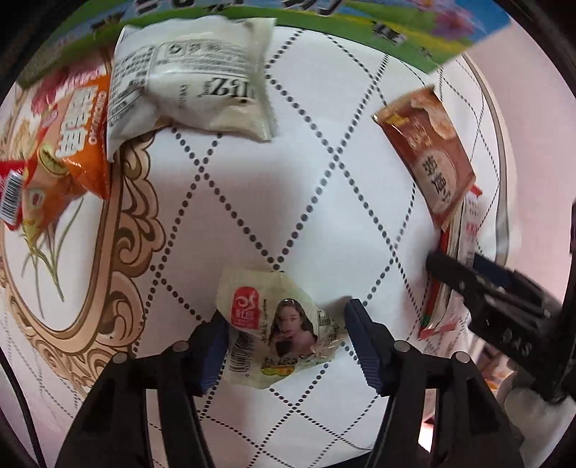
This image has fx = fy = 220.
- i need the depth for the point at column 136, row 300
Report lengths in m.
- 0.078 m, roughly.
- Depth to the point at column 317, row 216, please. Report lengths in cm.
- The camera is 9.0 cm from the point at column 317, row 216.
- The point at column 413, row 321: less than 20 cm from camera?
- yes
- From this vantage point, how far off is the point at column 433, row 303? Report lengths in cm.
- Roughly 11.8 cm from the viewpoint.
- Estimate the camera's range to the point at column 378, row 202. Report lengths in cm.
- Looks like 9.7 cm.
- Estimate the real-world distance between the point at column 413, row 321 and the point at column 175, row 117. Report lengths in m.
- I get 0.171 m.
